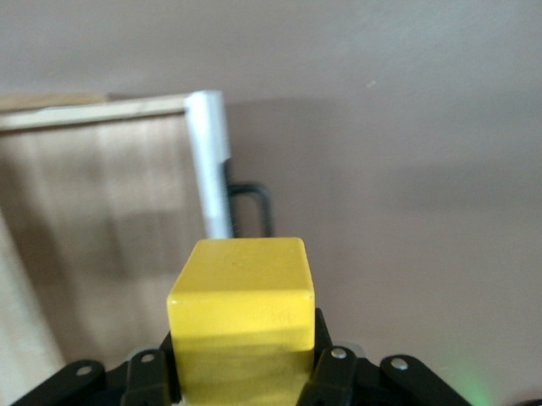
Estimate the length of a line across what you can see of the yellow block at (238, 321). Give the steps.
Actual size ≈ 5.4 cm
Opposite edges: (169, 321), (313, 321)
Size in the image = 313 - 169 = 144 px
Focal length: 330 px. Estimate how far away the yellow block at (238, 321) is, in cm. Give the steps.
Distance = focal length * actual size / size in the image = 330 * 5.4 / 144 = 12.4 cm
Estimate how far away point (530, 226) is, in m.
0.424
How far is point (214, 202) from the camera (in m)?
0.236
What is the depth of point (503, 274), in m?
0.449
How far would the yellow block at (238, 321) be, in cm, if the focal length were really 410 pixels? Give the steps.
Distance = focal length * actual size / size in the image = 410 * 5.4 / 144 = 15.4 cm
